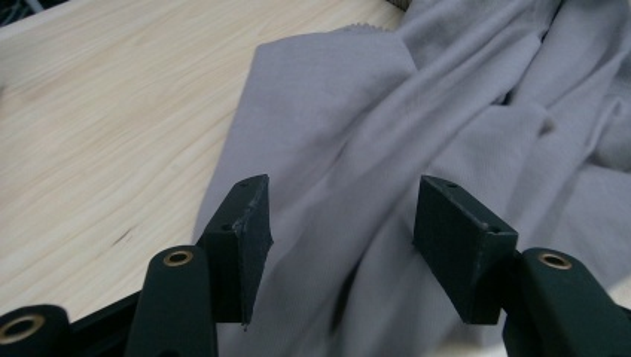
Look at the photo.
What's the range from the camera to point (350, 274) (cm)?
12.4 centimeters.

Looking at this photo, what's the depth of point (457, 335) (cm)?
10.8 centimeters.

Of point (232, 200) and point (313, 307), which lies nearer to the camera?
Point (232, 200).

the depth at point (363, 14) (cm)?
27.5 centimeters.

Camera distance of point (20, 296) (cm)?
14.3 centimeters.

Give the 3D distance separating point (363, 14) and point (313, 307). (Unit: cm)
25.0 centimeters.

Could you check if point (375, 292) is closer to the camera than 27 centimeters?
Yes.

Point (457, 335) is how far from point (375, 292) (cm)?
3.1 centimeters.

